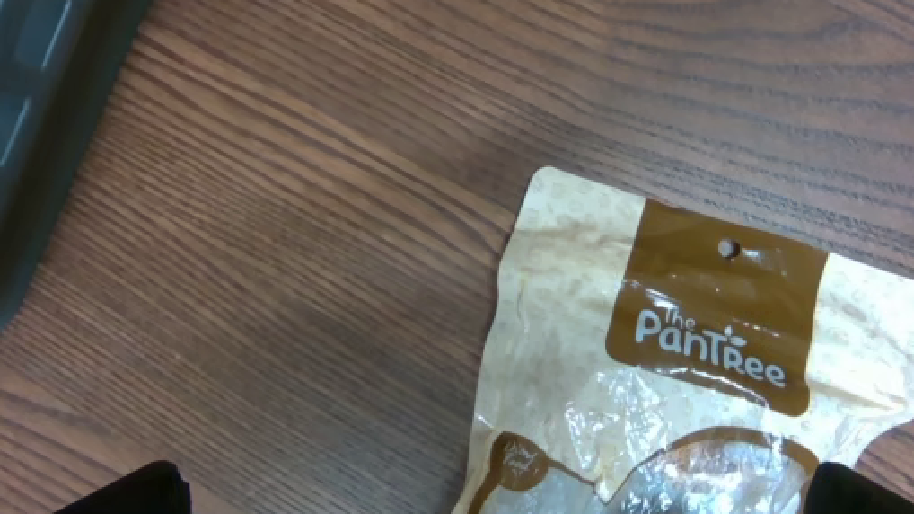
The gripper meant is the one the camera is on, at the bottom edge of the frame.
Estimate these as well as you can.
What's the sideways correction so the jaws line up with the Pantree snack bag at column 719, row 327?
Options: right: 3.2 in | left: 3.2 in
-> right: 3.2 in
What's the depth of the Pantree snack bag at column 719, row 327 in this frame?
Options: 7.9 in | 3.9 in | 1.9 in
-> 7.9 in
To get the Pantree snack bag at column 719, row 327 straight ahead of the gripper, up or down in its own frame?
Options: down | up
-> down
